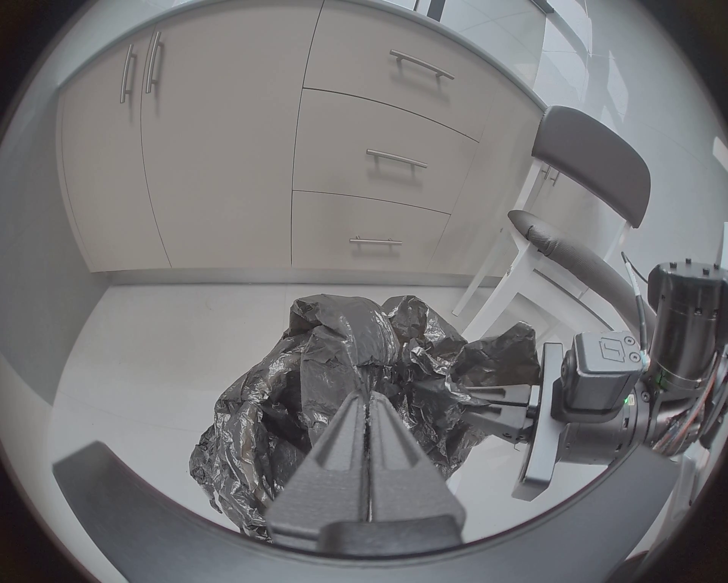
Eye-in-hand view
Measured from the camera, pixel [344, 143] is 14.2 inches away.
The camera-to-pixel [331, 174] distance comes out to 15.9 inches.
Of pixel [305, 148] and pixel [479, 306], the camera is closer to pixel [305, 148].
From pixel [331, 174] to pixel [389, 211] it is 7.1 inches.
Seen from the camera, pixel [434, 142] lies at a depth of 15.4 inches.
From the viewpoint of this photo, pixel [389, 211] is 19.8 inches away.
